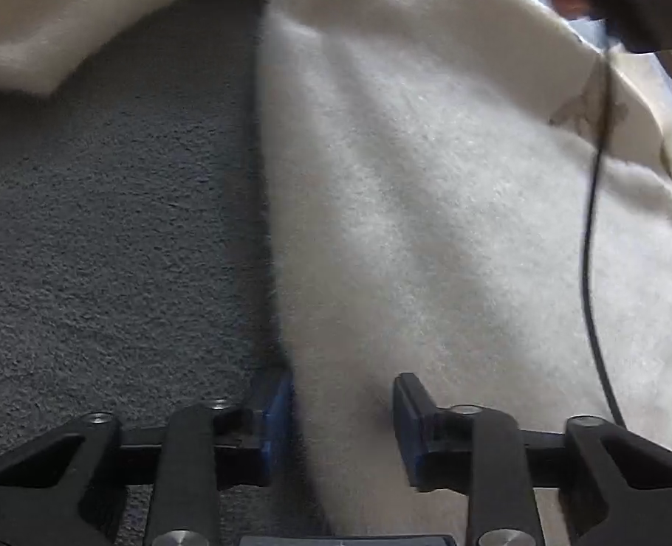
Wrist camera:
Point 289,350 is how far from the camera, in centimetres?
16
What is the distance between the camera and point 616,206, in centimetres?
34
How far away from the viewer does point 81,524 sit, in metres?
0.06
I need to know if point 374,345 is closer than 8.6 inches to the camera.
Yes
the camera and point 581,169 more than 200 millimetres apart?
Yes
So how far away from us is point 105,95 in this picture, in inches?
7
